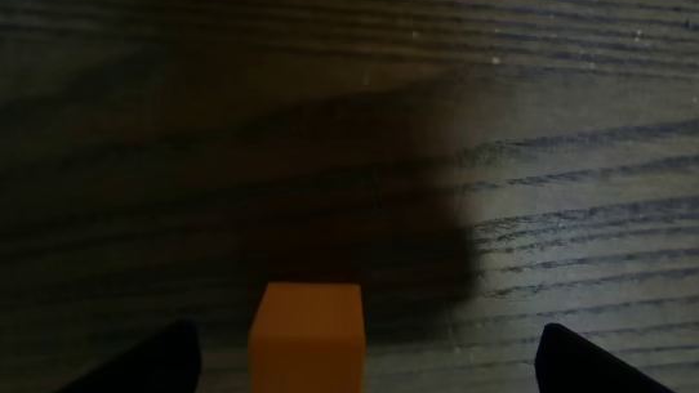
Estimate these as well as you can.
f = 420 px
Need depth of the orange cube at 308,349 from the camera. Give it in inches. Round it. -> 3 in.
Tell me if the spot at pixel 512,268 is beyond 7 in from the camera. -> No.
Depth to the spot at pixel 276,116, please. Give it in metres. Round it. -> 0.11 m.
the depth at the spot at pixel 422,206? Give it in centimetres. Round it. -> 11 cm.
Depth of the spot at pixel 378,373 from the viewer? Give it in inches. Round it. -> 5 in.
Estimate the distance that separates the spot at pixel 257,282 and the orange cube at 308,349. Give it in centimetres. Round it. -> 4 cm.
